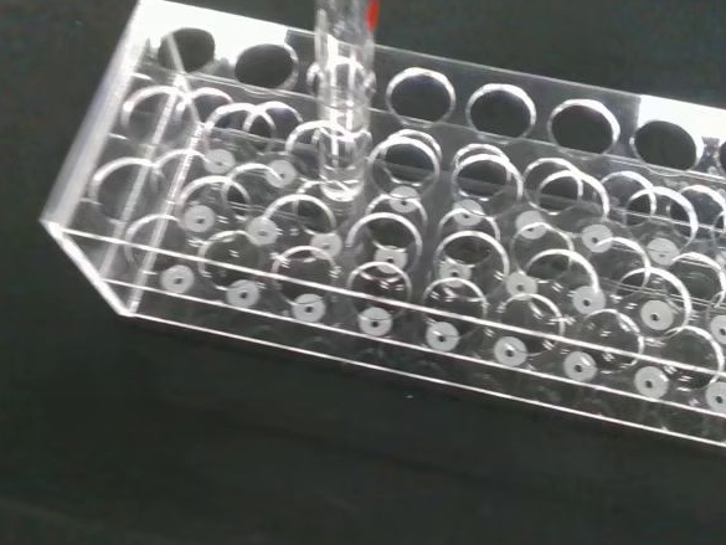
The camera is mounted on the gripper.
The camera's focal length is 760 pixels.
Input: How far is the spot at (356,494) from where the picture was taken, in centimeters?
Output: Approx. 24.8 cm
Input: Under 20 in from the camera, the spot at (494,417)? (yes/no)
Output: Yes
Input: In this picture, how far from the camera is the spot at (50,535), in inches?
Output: Approx. 9.5 in
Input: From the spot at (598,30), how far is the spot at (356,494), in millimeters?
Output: Approx. 216 mm
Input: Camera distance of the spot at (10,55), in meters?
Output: Approx. 0.309 m
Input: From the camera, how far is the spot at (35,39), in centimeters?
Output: Approx. 31.3 cm
